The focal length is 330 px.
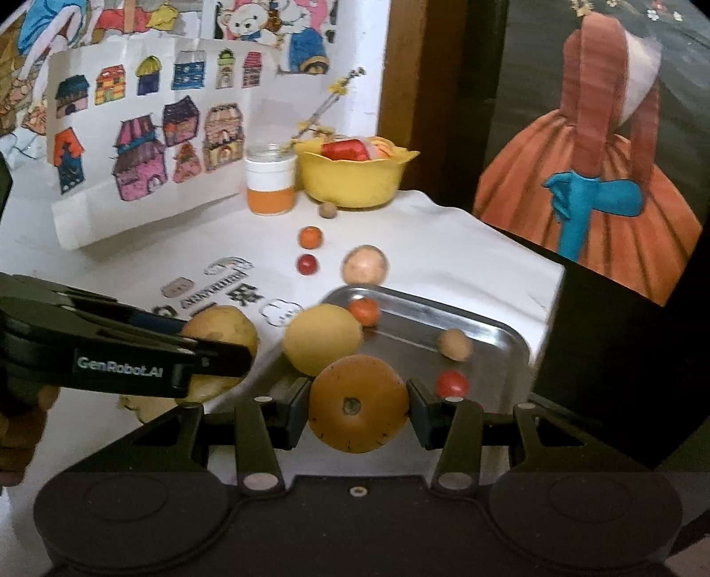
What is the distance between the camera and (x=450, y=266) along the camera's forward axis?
1.406ft

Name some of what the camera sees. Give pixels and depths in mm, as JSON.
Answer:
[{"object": "orange fruit", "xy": [357, 403], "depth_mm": 131}]

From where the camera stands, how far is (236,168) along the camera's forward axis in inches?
18.71

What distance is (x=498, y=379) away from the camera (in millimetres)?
265

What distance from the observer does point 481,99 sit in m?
0.639

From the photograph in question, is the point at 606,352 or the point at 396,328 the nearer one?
the point at 396,328

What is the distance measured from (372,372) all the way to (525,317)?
10.89 inches

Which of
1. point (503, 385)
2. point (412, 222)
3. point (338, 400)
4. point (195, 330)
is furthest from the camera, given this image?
point (412, 222)

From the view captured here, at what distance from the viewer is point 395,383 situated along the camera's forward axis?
0.133 m

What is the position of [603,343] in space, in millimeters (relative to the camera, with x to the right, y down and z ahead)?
(684, 102, 738)

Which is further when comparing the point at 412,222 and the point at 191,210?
the point at 412,222

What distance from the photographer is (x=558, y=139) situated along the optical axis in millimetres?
585

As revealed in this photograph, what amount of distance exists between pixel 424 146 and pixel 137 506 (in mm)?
743

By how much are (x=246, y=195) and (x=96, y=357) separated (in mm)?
499

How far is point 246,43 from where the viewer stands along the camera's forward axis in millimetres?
363

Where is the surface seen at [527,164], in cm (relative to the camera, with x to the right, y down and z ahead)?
(39.9, -33.6, 66.0)

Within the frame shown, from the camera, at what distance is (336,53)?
0.506 metres

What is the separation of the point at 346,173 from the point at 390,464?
1.344ft
